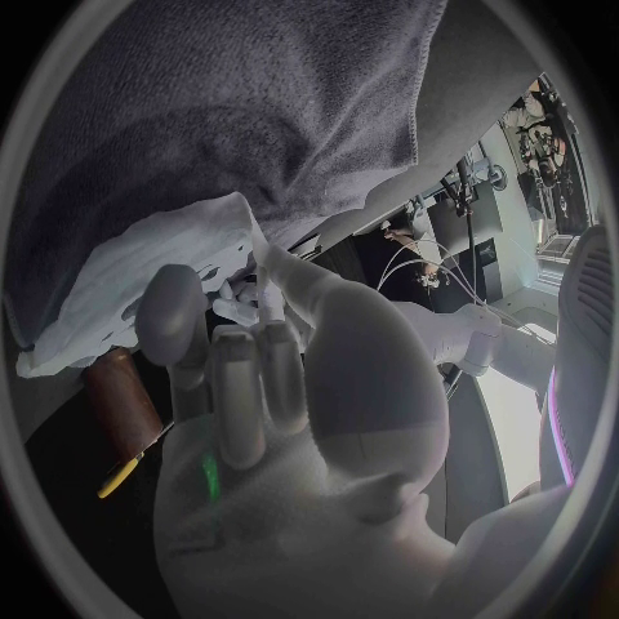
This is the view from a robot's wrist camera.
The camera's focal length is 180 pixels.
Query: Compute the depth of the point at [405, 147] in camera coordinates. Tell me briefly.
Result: Approximately 10.2 centimetres.
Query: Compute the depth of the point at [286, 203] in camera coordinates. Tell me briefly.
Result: Approximately 12.7 centimetres.
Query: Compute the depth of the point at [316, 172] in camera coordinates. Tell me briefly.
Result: Approximately 11.1 centimetres.
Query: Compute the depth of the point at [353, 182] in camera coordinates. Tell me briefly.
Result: Approximately 15.7 centimetres.
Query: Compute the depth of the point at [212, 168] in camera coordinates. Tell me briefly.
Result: Approximately 6.1 centimetres.
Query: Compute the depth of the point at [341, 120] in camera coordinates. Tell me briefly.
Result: Approximately 6.3 centimetres.
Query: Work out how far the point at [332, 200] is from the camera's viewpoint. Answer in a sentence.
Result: Its depth is about 17.8 centimetres.
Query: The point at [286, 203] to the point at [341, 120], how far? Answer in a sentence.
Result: It's about 7.1 centimetres.
